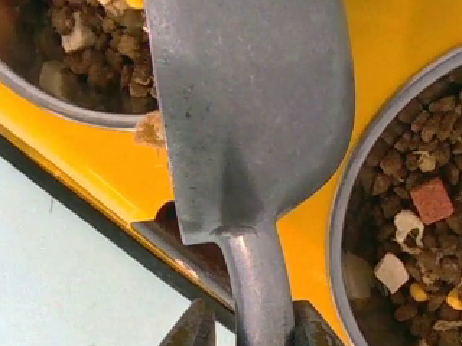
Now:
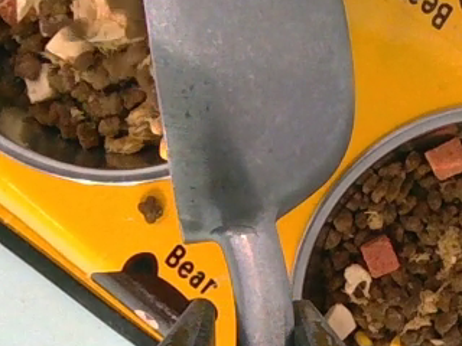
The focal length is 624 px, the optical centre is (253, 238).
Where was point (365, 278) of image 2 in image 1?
[417, 225]
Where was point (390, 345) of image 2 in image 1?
[446, 298]
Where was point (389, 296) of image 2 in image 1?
[443, 244]
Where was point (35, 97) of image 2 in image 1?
[69, 47]
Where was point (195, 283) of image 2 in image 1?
hidden
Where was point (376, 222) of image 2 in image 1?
[427, 164]
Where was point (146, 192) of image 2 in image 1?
hidden
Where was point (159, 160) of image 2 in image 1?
hidden
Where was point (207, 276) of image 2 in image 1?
hidden
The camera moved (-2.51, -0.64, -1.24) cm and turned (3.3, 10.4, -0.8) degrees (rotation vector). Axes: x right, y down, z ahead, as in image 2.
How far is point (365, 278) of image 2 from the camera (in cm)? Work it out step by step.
Same point in image 1: (417, 225)
Lens distortion: small
Without the rotation = (417, 225) rotated by (-3.3, -10.4, 0.8) degrees = (300, 262)
Parallax in x = 300 - 365 = -65 px
Pixels from centre = 300 - 253 = 47 px
Depth = (focal length × move right - pixels from centre × move ahead) / parallax = (624 × (-2.51) - 47 × (-1.24)) / (-65) = (-1566.24 - (-58.28)) / (-65) = -1507.96 / (-65) = 23.2 cm
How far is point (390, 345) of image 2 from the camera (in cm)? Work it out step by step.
Same point in image 1: (446, 298)
Lens distortion: small
Without the rotation = (446, 298) rotated by (-3.3, -10.4, 0.8) degrees = (327, 333)
Parallax in x = 327 - 390 = -63 px
Pixels from centre = 327 - 253 = 74 px
Depth = (focal length × move right - pixels from centre × move ahead) / parallax = (624 × (-2.51) - 74 × (-1.24)) / (-63) = (-1566.24 - (-91.76)) / (-63) = -1474.48 / (-63) = 23.4 cm
